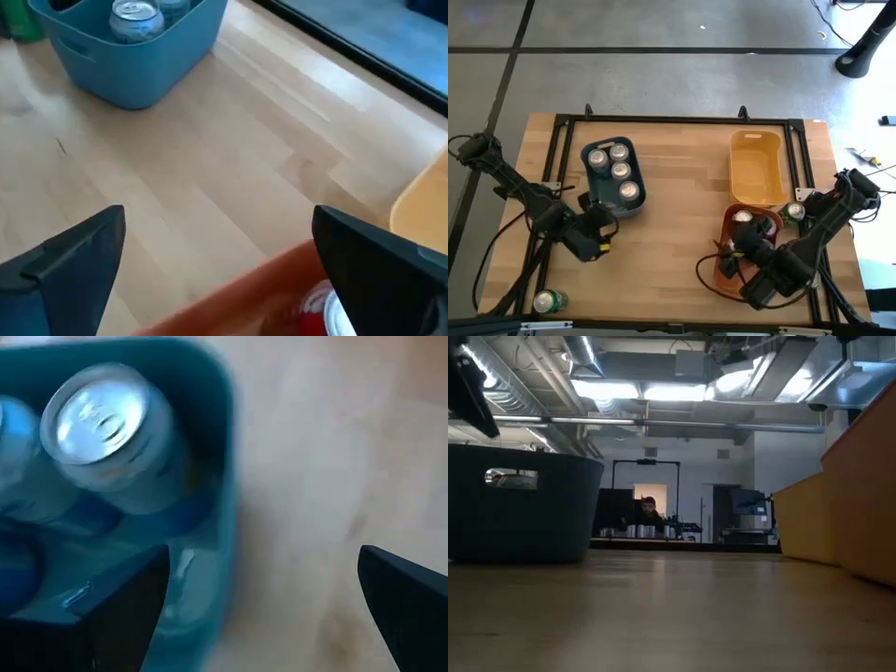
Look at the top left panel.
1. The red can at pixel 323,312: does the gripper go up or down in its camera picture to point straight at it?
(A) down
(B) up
(A)
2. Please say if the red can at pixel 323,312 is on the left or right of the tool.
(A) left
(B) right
(B)
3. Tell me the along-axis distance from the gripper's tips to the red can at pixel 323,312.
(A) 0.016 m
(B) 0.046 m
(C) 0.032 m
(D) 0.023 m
(B)
